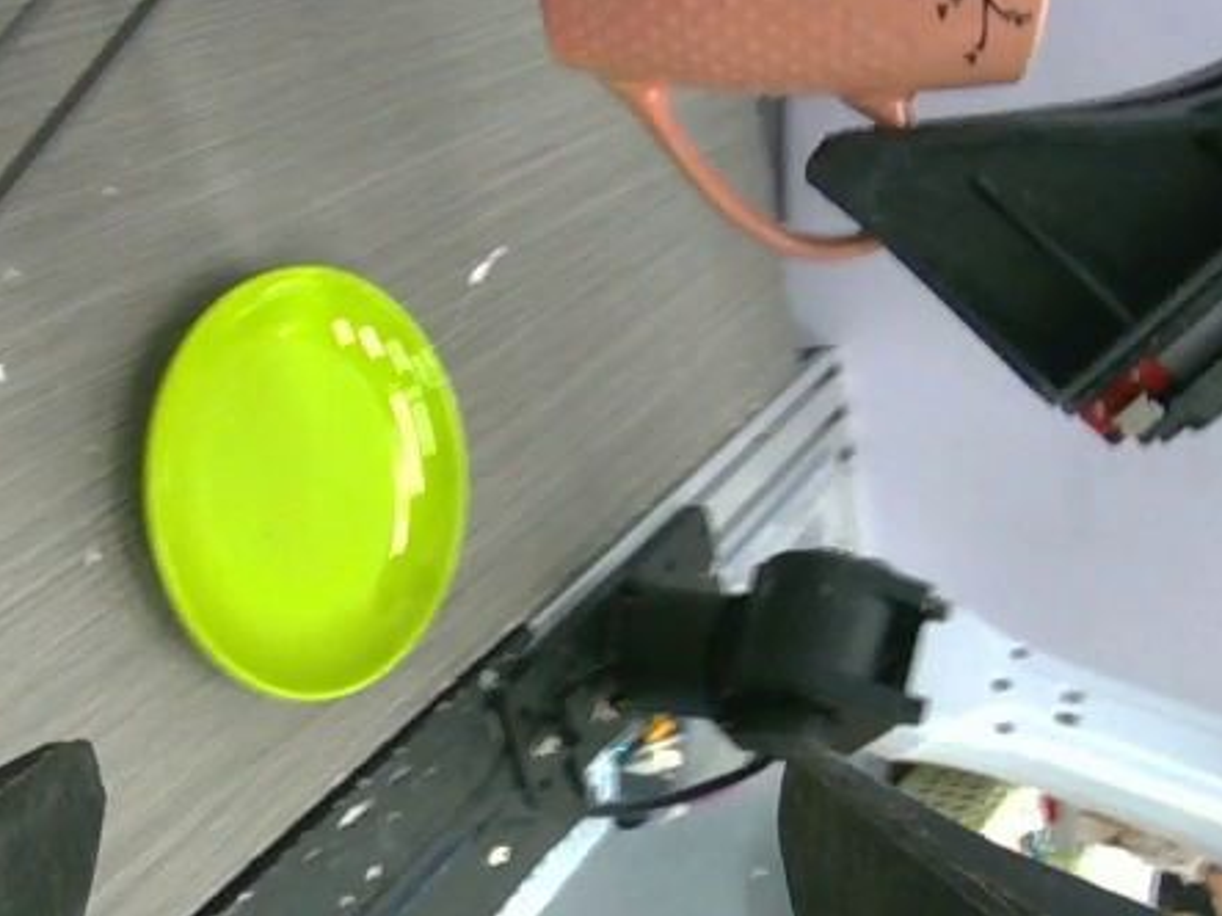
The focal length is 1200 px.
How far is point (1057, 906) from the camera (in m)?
0.090
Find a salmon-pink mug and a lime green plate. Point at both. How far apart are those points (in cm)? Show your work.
Salmon-pink mug: pixel (864, 23), depth ~ 24.6 cm
Lime green plate: pixel (304, 431), depth ~ 42.8 cm
Difference in the image plane ~ 15.1 cm
Depth difference = 42.8 - 24.6 = 18.2 cm
Distance = sqrt(difference in the image plane**2 + depth difference**2) = sqrt(15.1**2 + 18.2**2) = 23.6 cm
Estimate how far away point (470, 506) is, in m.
0.513
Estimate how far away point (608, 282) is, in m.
0.584
